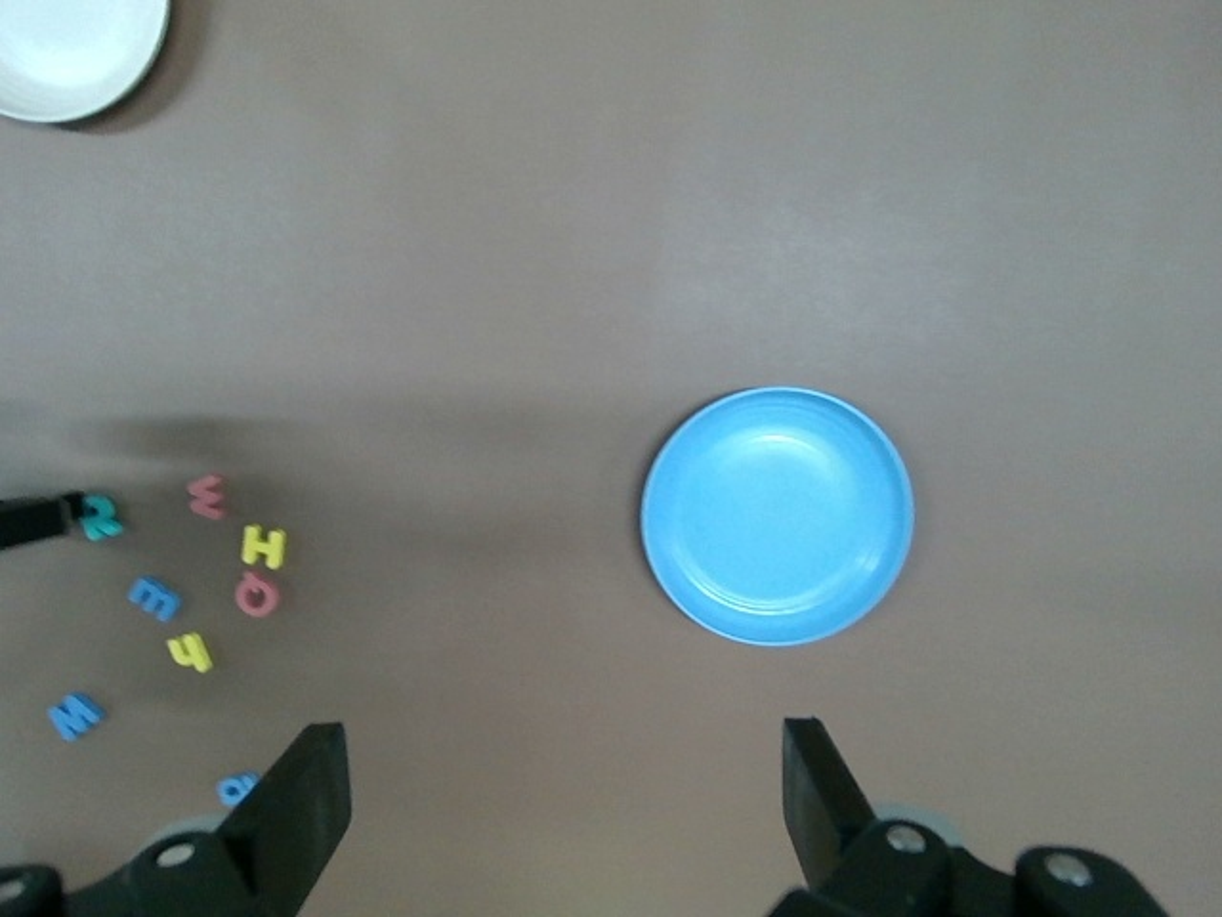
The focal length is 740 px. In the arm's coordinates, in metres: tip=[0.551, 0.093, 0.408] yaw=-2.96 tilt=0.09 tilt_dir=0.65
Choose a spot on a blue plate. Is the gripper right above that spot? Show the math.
Blue plate: at (778, 495)
Where the gripper would land: (639, 455)
Gap right in the picture ≈ 0.105 m
Gap up in the picture ≈ -0.031 m
Picture right, in the arm's axes = (cos(yaw), sin(yaw)) = (cos(-2.96), sin(-2.96)) = (-0.984, -0.181)
Picture up, in the arm's axes = (-sin(yaw), cos(yaw)) = (0.181, -0.984)
Move = gap right × picture right + gap up × picture up = 0.105 × (-0.984, -0.181) + (-0.031) × (0.181, -0.984) = (-0.109, 0.011) m
Goal = tip + move = (0.551, 0.093) + (-0.109, 0.011) = (0.442, 0.104) m
Distance to move = √((-0.109)² + 0.011²) = 0.110 m
Lined up (within 0.02 m)? 0.110 ≥ 0.02, so no
